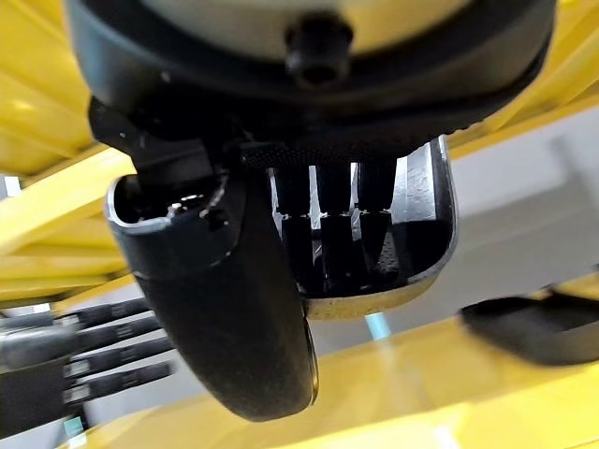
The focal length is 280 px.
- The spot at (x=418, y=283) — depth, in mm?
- 100 mm
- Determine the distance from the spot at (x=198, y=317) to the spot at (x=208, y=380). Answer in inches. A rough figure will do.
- 1 in
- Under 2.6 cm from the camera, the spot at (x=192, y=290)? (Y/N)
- N
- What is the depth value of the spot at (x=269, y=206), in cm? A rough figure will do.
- 7 cm
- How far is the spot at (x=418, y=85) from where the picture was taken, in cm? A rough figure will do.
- 5 cm
